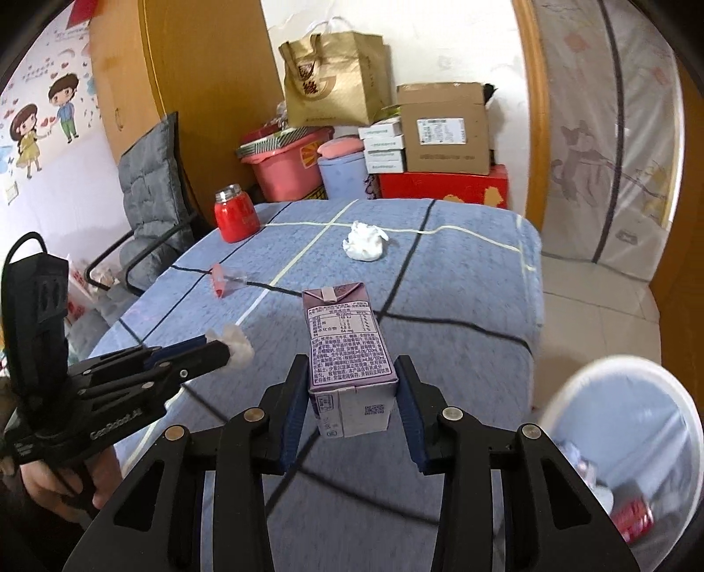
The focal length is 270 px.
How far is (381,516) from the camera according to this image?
126 mm

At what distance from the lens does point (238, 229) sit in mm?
478

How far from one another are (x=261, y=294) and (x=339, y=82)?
0.645 meters

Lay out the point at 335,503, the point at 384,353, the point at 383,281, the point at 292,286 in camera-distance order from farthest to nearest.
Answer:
the point at 292,286 → the point at 383,281 → the point at 335,503 → the point at 384,353

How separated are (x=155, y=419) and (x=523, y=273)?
368mm

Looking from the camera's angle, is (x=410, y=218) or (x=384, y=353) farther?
(x=410, y=218)

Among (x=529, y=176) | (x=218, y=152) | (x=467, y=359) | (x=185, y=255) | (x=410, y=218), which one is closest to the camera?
(x=467, y=359)

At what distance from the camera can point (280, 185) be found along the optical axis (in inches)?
33.16

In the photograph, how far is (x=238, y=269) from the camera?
39.6cm

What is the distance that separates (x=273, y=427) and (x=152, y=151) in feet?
2.410

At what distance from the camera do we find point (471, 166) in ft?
2.081

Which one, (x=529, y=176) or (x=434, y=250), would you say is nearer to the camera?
(x=434, y=250)

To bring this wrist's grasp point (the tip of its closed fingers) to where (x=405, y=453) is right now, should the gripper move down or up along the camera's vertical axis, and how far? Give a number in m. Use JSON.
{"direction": "down", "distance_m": 0.070}

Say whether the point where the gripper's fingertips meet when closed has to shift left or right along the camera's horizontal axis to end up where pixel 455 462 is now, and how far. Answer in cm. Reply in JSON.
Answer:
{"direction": "right", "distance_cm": 2.7}

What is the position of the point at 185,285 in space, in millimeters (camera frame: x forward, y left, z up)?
(402, 280, 17)

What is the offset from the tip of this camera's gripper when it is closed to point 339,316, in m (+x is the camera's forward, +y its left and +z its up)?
(0.004, 0.006, 0.026)

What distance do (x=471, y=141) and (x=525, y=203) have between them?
0.330 m

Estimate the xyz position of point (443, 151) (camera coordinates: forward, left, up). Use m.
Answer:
(0.642, -0.259, 0.399)

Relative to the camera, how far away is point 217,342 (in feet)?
0.548

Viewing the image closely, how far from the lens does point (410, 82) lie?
2.195 ft

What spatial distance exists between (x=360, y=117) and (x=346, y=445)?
78.6cm

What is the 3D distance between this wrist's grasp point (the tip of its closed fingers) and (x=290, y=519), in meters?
0.119

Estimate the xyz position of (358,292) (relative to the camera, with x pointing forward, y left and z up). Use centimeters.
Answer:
(14.8, -0.5, 0.2)

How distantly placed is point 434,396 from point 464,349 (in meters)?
0.139

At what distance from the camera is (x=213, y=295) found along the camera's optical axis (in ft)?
1.172

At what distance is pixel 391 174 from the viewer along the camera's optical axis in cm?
75.7
